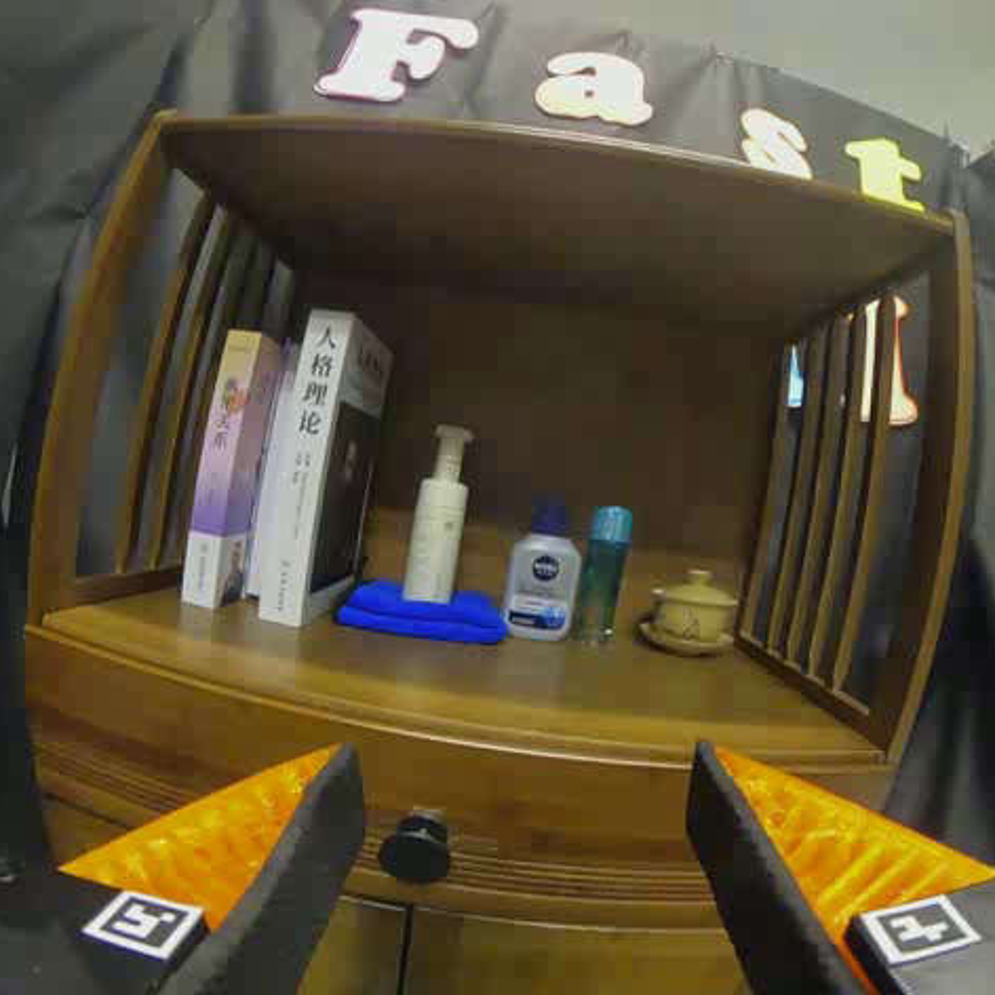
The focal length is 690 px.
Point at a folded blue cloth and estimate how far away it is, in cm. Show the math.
Location: (422, 612)
Edge pixels: (344, 602), (507, 624)
Size in pixels = √((507 − 344)² + (624 − 602)²) = 164 px
Actual size ≈ 13.2 cm
Depth = focal length × actual size / size in pixels = 690 × 13.2 / 164 = 55.5 cm
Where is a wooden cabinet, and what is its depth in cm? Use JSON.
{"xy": [490, 793], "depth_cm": 32.8}
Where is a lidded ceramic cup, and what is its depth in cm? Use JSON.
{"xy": [694, 612], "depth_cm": 60.4}
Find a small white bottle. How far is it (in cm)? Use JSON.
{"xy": [542, 576], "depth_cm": 59.1}
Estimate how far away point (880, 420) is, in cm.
46.7
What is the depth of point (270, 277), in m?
0.617
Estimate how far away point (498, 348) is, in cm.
71.5
